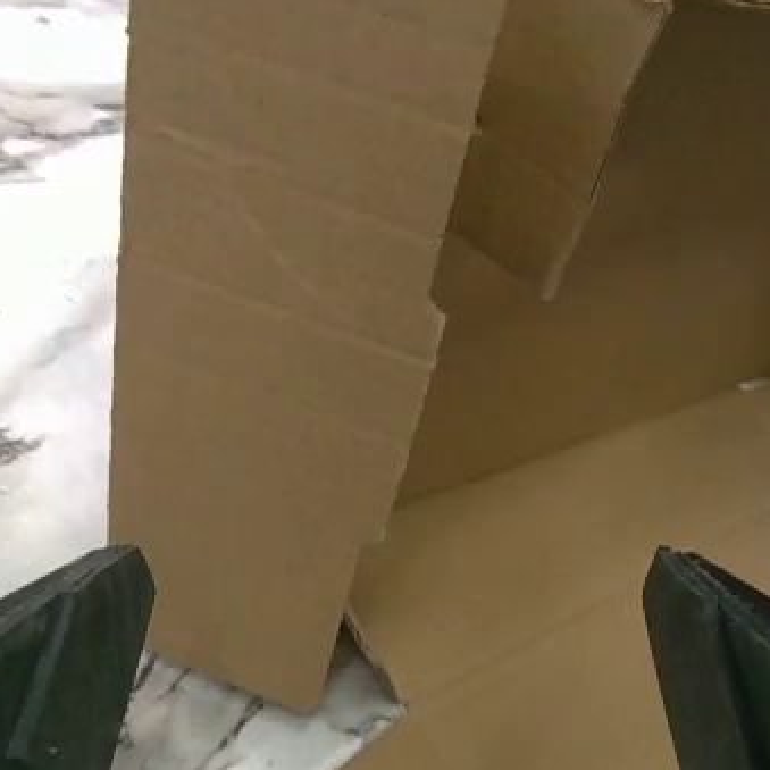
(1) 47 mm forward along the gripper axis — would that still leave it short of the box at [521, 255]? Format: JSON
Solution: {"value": true}
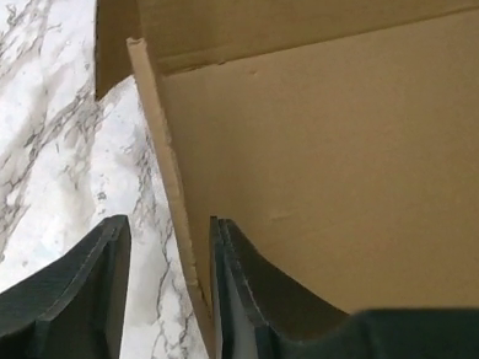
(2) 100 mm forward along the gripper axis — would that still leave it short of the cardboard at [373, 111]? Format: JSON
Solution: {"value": false}
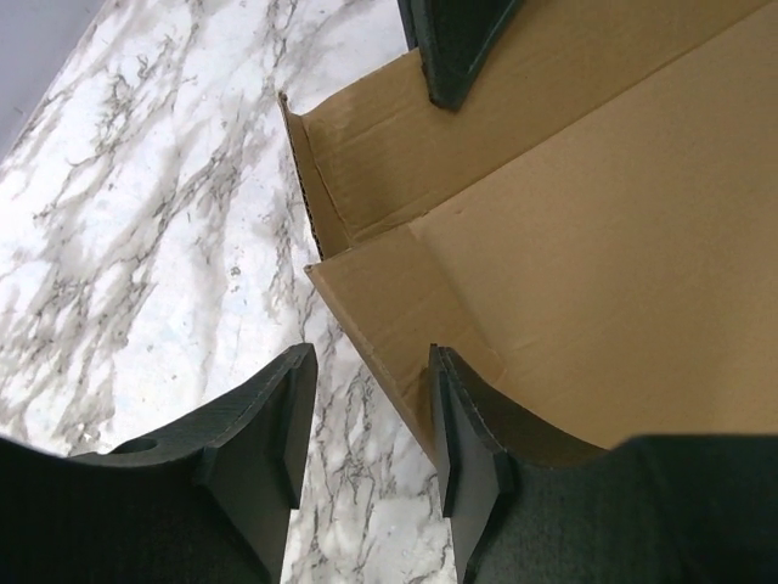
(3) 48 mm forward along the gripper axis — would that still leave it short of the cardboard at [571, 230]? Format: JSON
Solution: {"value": true}
